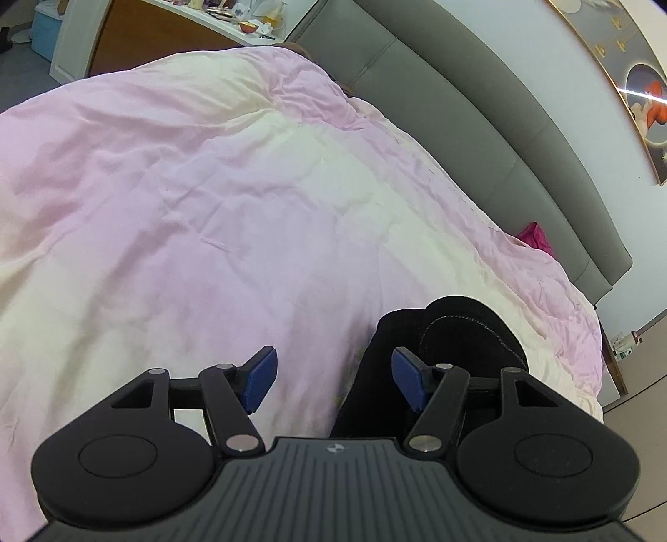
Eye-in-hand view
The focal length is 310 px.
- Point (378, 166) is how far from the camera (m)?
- 0.600 m.
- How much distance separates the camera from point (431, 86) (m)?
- 0.885 m.
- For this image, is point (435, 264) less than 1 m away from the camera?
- Yes.
